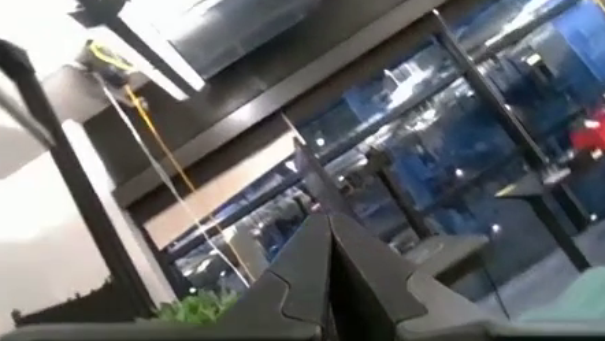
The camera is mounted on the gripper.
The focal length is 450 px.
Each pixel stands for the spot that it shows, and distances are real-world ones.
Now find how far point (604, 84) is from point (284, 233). The distance is about 3.01 m.
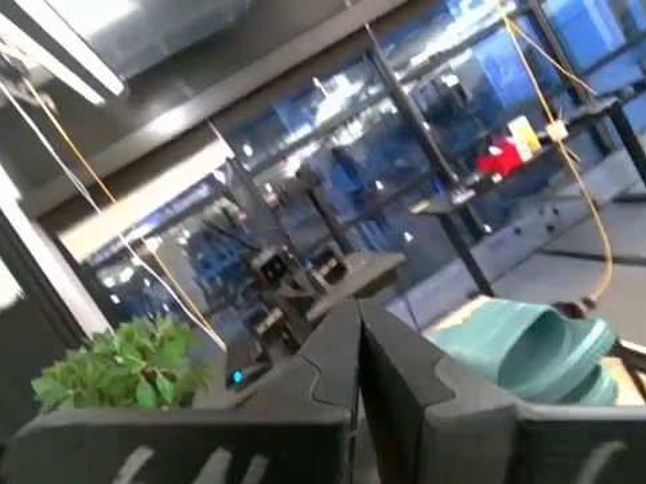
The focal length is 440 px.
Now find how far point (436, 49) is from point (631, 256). The distance is about 2.45 m.
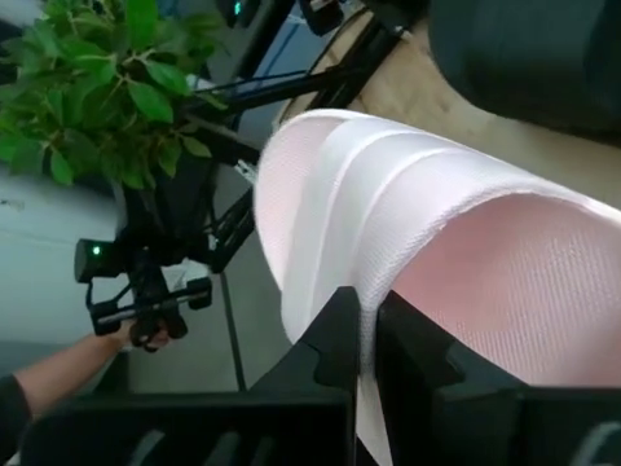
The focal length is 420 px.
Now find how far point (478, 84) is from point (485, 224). The distance is about 0.12 m.
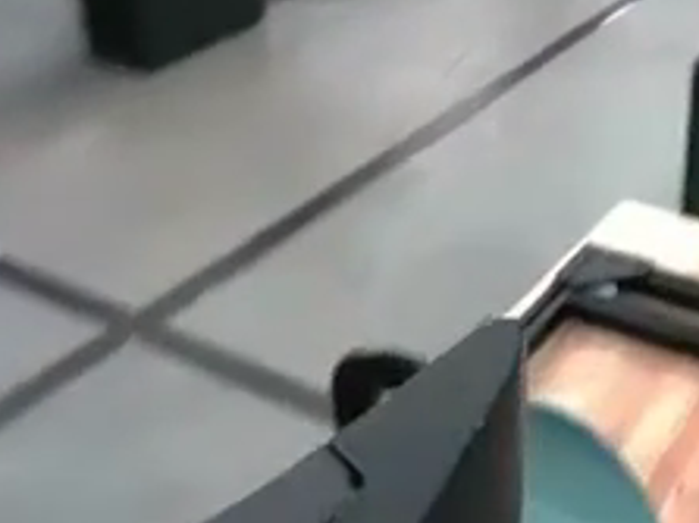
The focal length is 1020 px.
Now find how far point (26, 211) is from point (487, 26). The distance is about 1.69 m.
